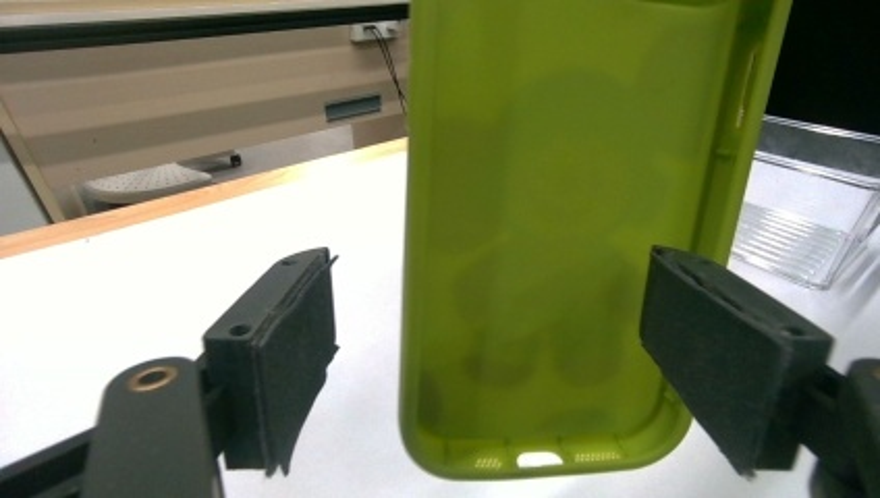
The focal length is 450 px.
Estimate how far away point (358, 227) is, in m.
0.361
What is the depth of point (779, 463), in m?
0.068
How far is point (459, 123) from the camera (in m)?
0.112
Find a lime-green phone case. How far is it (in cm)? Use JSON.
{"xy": [588, 100], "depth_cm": 11.5}
